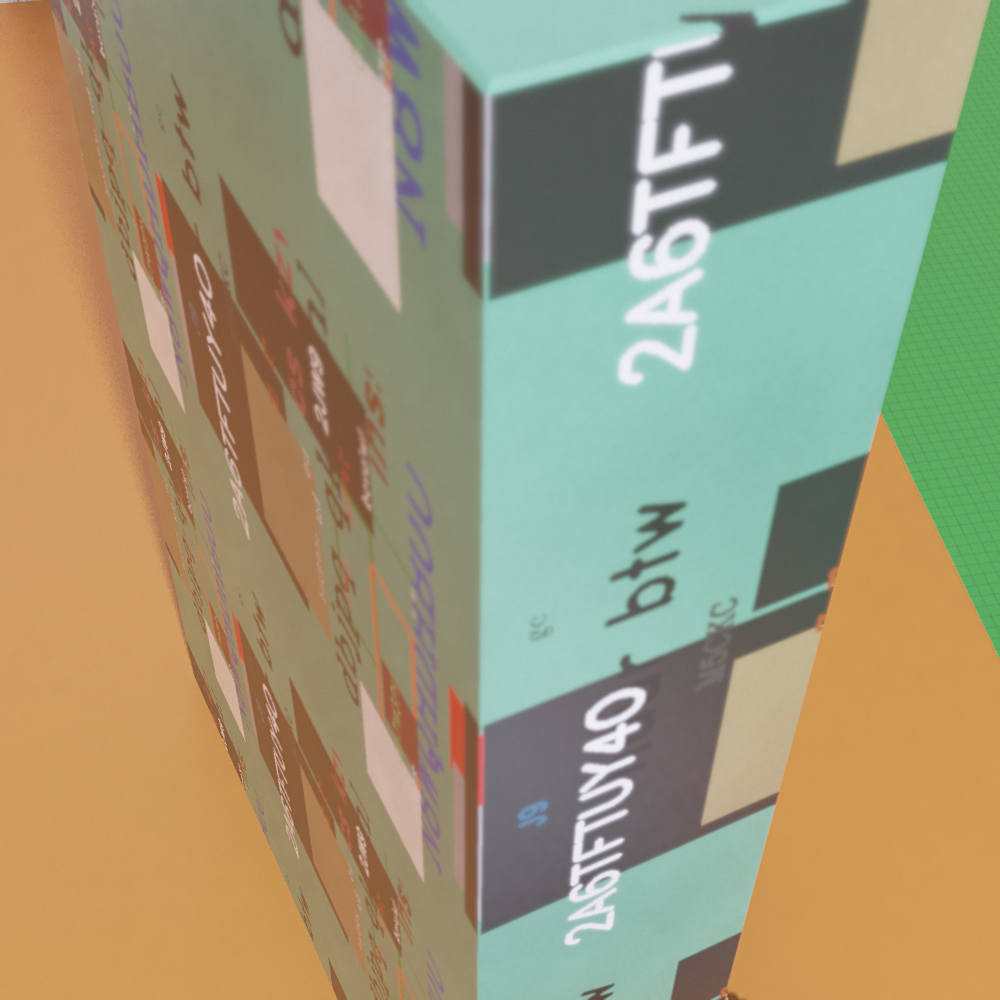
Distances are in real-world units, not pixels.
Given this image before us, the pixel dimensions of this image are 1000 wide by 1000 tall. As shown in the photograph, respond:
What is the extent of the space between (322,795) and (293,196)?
15.8cm

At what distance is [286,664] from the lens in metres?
0.30

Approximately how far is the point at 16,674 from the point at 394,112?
35.8 centimetres

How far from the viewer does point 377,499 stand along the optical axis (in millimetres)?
193

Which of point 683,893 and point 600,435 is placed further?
point 683,893

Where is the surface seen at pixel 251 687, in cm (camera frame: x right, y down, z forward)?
(-5.6, 4.2, 35.5)

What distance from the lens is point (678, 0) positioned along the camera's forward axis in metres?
0.13

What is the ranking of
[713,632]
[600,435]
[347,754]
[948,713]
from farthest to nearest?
[948,713], [347,754], [713,632], [600,435]

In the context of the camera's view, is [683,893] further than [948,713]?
No

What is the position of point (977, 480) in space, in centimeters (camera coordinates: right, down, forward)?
(50.8, -2.1, 167.7)

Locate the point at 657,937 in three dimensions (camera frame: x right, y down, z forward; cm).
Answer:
(2.5, 7.0, 25.1)

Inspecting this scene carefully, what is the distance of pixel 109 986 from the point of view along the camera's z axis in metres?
0.40

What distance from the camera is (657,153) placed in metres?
0.13

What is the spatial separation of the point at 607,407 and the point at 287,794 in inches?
8.86

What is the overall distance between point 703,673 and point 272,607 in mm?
116

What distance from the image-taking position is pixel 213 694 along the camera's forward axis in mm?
431

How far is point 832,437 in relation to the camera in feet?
0.58

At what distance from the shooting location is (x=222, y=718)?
1.411 feet

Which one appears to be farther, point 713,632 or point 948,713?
point 948,713

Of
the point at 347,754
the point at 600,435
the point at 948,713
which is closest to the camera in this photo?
the point at 600,435

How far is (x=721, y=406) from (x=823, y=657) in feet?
1.06

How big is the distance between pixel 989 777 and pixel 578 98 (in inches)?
14.24

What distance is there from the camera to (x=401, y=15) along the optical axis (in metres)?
0.13
